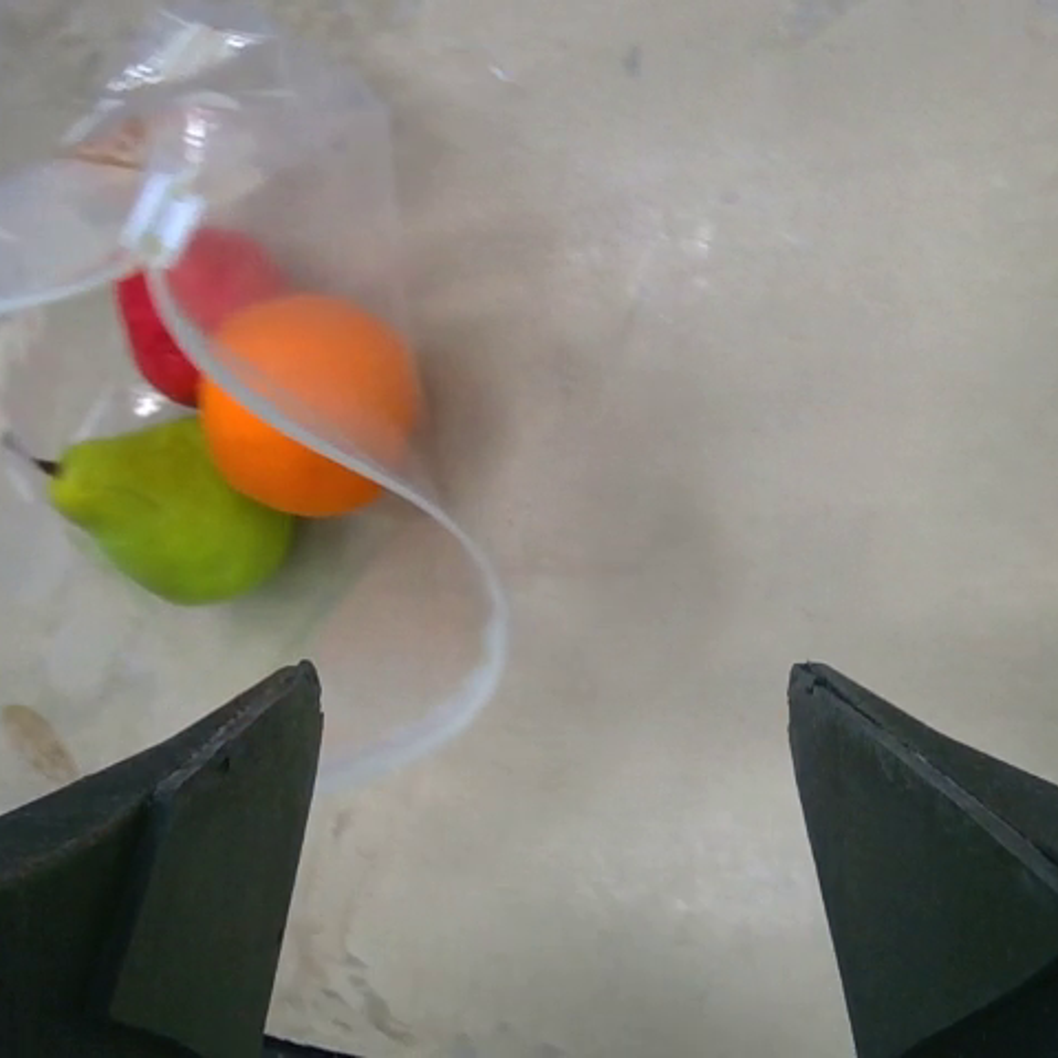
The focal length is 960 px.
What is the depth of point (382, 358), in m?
0.320
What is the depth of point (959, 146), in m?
0.288
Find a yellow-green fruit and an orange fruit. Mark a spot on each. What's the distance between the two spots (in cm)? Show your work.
Yellow-green fruit: pixel (195, 541), depth ≈ 32.8 cm
Orange fruit: pixel (318, 353), depth ≈ 30.3 cm
Difference in the image plane ≈ 7.7 cm
Depth difference = 32.8 - 30.3 = 2.5 cm
Distance = sqrt(difference in the image plane^2 + depth difference^2) = sqrt(7.7^2 + 2.5^2) = 8.1 cm
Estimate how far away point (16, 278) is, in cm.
18.4
